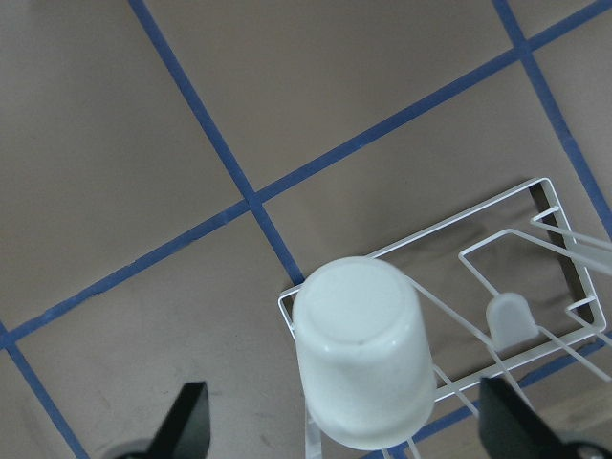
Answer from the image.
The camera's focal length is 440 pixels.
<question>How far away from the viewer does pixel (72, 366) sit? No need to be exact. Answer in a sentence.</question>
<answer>It's 37 centimeters away.</answer>
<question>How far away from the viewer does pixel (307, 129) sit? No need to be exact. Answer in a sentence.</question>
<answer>It's 34 centimeters away.</answer>
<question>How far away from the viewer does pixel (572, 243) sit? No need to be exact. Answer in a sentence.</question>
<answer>It's 35 centimeters away.</answer>
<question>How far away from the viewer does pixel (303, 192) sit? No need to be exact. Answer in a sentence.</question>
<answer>It's 35 centimeters away.</answer>
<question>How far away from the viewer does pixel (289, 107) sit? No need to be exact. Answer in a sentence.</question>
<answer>It's 34 centimeters away.</answer>
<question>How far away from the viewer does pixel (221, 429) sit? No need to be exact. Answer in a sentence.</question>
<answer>It's 38 centimeters away.</answer>
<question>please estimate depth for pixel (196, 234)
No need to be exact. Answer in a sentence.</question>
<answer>It's about 35 centimeters away.</answer>
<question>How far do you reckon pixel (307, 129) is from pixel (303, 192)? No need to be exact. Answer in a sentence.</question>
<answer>It comes to 5 centimeters.</answer>
